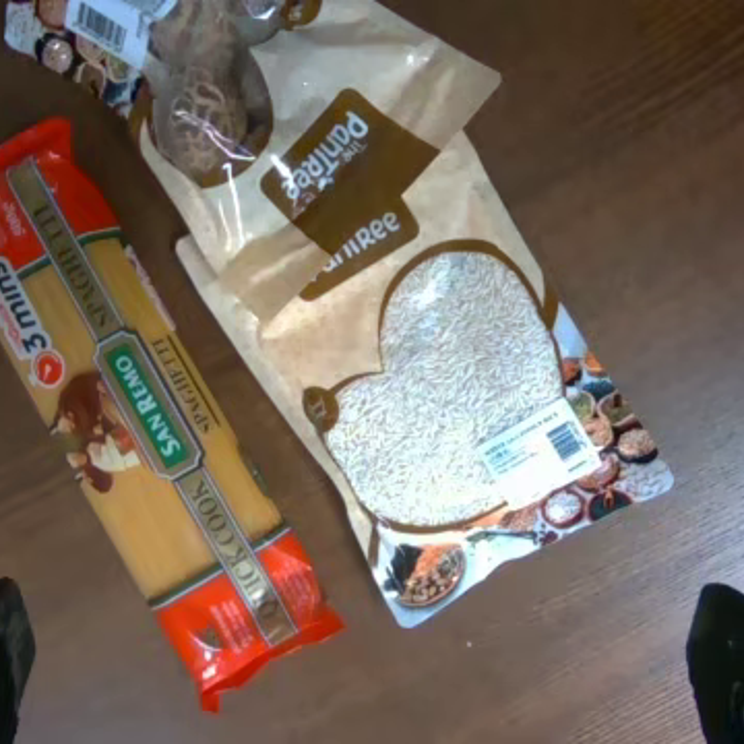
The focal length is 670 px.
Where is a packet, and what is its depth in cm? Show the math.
Pixel: (21, 218)
Endpoints: (64, 453), (197, 374)
Size in the image = √((197 - 64)² + (453 - 374)²) = 155 px
Actual size ≈ 7.9 cm
Distance from the camera = focal length · actual size / size in the image = 670 · 7.9 / 155 = 34.1 cm
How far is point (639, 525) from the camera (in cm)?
34.2
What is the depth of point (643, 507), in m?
0.342
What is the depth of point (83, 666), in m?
0.384
